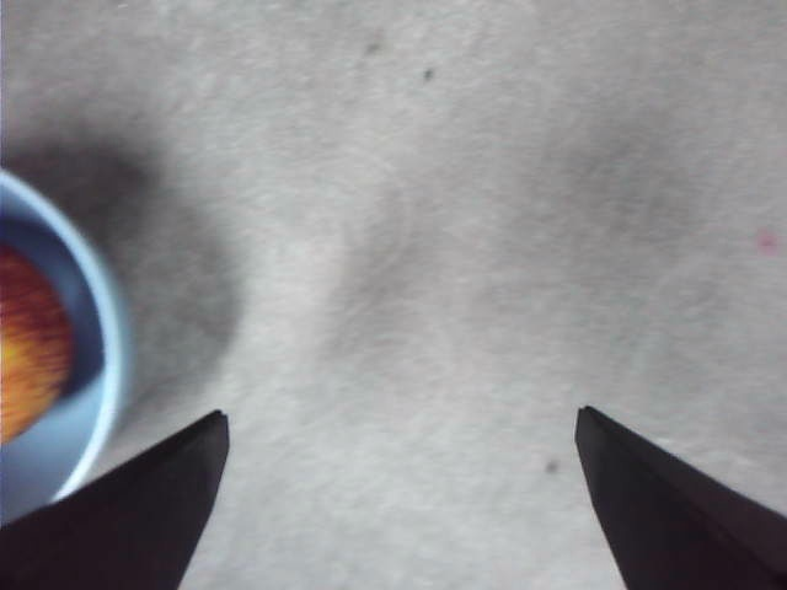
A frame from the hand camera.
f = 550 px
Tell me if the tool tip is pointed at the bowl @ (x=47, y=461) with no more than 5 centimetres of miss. No.
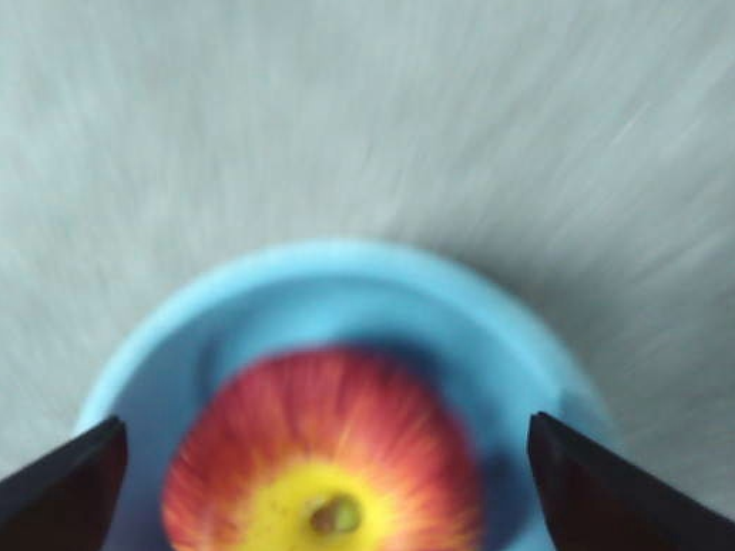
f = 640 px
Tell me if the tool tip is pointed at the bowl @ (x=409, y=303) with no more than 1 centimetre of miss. No.
